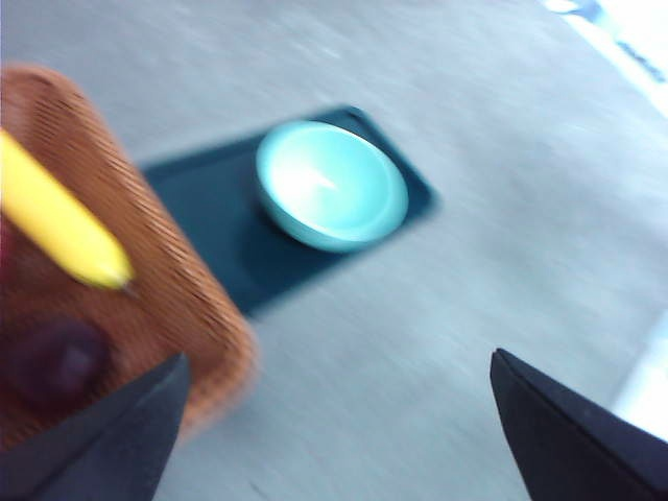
Q: lateral offset of the wicker basket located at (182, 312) from the end effector's fingertips. Give it in centimetres. No need to be exact.
=> left: 11
Robot, how far forward along the approach axis is the wicker basket from your fingertips? Give it in centimetres. No need to be exact. Just the number.
=> 17
